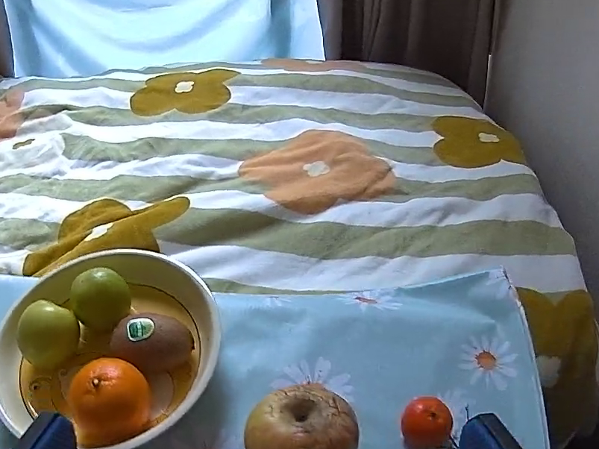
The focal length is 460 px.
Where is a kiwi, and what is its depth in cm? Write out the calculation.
Position in the image: (157, 344)
Opposite edges: (118, 324), (187, 360)
Size in pixels = sqrt((187 - 118)**2 + (360 - 324)**2) = 78 px
Actual size ~ 6.0 cm
Distance = focal length * actual size / size in pixels = 460 * 6.0 / 78 = 35.4 cm
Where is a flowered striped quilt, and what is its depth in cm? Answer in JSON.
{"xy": [277, 175], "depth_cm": 82.4}
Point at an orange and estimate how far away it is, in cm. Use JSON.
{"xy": [107, 391], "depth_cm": 28.9}
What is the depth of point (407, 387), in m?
0.343
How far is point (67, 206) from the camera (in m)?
0.814
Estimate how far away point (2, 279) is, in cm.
43.9
